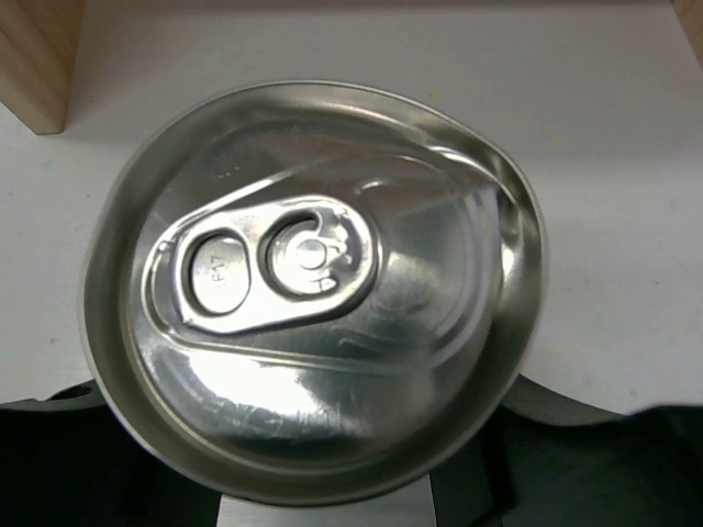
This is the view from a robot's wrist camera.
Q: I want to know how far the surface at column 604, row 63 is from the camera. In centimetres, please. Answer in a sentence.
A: The depth of the surface at column 604, row 63 is 25.6 cm.
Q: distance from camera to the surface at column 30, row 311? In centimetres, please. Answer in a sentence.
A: The distance from the camera to the surface at column 30, row 311 comes out to 19.0 cm.
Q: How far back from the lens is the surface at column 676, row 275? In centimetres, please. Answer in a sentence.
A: The camera is separated from the surface at column 676, row 275 by 21.1 cm.
